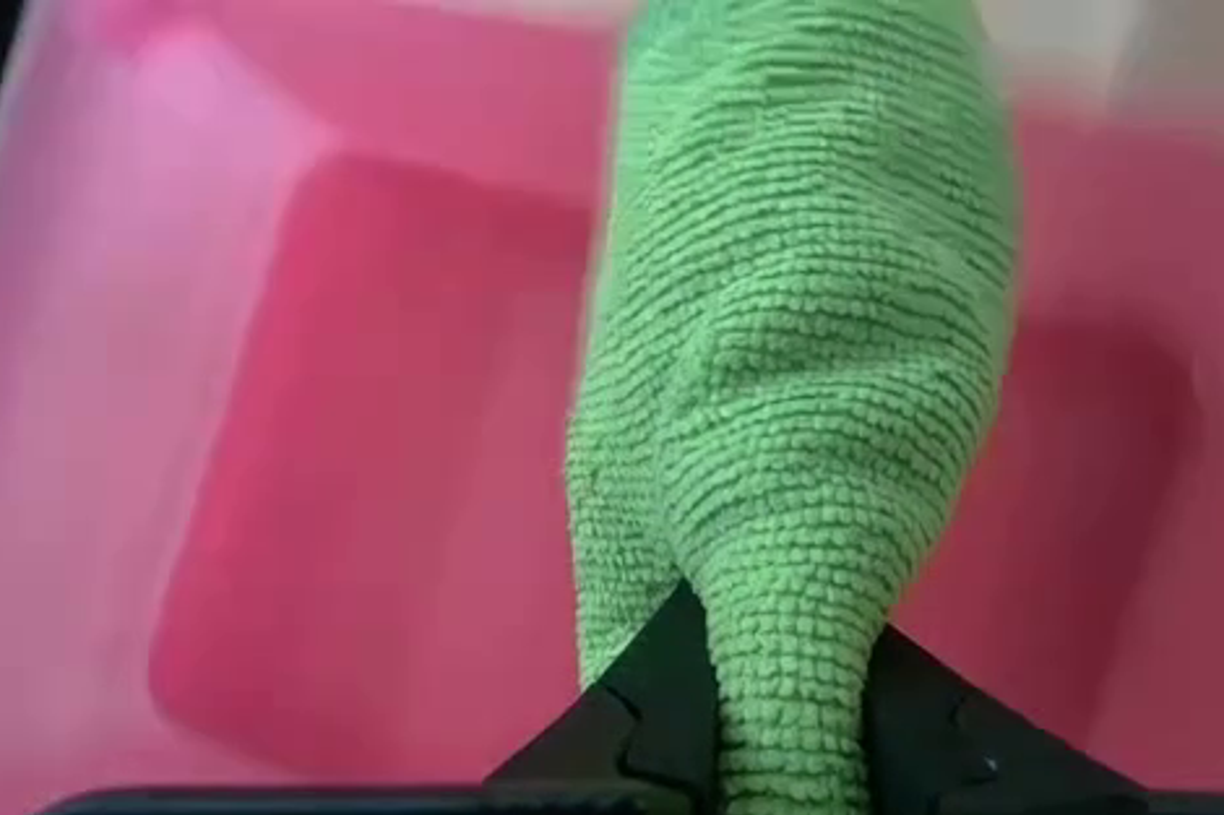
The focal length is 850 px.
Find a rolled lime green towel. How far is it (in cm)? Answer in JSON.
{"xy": [798, 339], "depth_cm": 9.1}
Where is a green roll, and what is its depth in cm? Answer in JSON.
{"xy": [774, 649], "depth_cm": 7.7}
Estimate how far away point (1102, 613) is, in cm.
16.8
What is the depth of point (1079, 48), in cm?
17.5
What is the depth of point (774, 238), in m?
0.095
